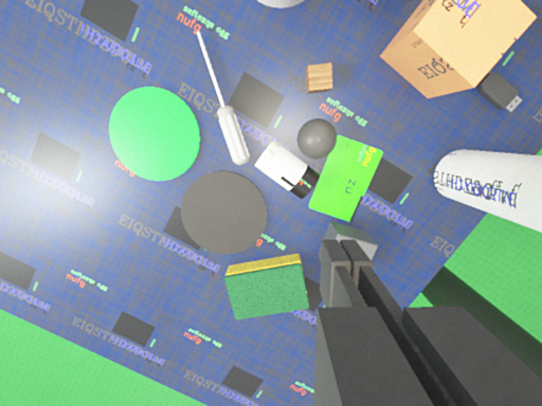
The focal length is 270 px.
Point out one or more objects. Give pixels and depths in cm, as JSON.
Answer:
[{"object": "card", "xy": [345, 179], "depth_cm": 29.7}, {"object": "sponge", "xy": [267, 287], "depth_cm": 30.1}, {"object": "block", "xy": [319, 78], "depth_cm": 25.3}, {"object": "can", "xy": [494, 183], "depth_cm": 20.9}, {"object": "battery", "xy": [288, 169], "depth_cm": 26.4}, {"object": "screwdriver", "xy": [228, 118], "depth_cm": 26.8}]

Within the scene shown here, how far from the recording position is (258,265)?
0.310 metres

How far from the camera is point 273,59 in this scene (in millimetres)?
270

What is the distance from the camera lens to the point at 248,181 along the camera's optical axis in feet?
0.976

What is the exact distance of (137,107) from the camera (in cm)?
28.1

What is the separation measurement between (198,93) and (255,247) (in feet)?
0.604

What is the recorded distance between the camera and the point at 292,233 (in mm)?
316

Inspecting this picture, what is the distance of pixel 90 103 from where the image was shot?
0.285m

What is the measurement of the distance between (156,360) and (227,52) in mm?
400

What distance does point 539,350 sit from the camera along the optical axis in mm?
403

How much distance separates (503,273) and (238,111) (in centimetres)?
165.0

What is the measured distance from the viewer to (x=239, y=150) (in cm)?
27.5

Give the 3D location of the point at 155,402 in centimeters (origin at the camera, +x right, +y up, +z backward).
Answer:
(-69.6, -119.9, -159.8)

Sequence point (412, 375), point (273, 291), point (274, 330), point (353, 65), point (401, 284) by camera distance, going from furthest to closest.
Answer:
1. point (274, 330)
2. point (401, 284)
3. point (273, 291)
4. point (353, 65)
5. point (412, 375)

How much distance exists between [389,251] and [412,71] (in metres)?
0.194

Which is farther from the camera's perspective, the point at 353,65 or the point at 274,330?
the point at 274,330

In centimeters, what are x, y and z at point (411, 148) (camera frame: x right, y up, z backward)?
(15.2, 5.9, -28.8)

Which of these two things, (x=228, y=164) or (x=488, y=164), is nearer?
(x=488, y=164)
